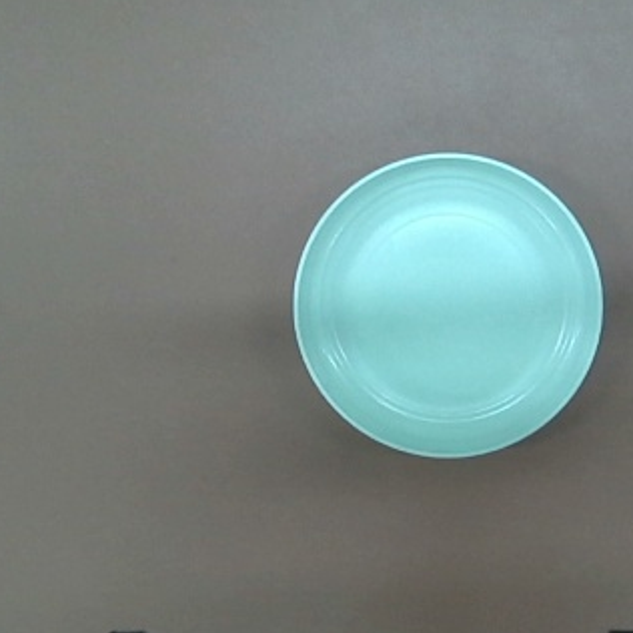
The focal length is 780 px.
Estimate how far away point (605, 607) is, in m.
0.563
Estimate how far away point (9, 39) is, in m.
0.491
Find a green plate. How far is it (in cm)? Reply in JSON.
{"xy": [447, 305], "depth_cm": 51.4}
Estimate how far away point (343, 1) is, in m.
0.479
